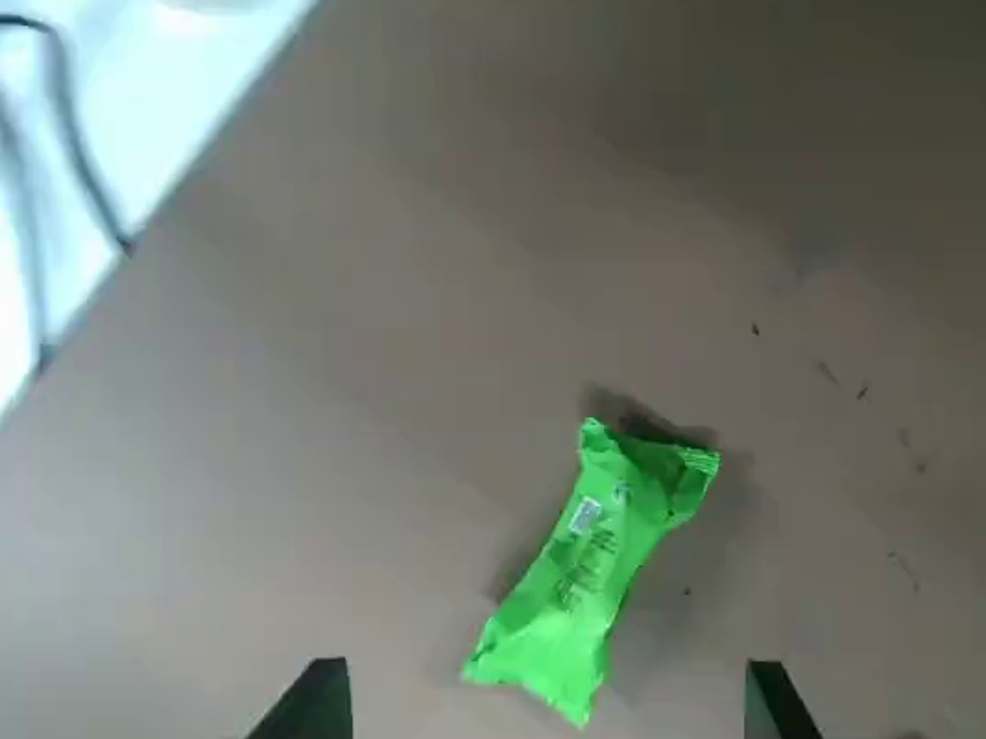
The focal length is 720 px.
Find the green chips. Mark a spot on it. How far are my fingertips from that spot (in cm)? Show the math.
Where the fingertips would meet: at (552, 671), depth ≈ 15.6 cm
Green chips: at (589, 566), depth ≈ 28.7 cm
Ahead = object depth − fingertip depth = 28.7 − 15.6 = 13.1 cm
Right of the fingertips ≈ 0.8 cm
Down from the fingertips ≈ 0.4 cm
Total distance = √(ahead² + right² + down²) = √(13.1² + 0.8² + 0.4²) = 13.1 cm
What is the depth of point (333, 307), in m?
0.338
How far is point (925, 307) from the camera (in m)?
0.332
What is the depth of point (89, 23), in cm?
34.8
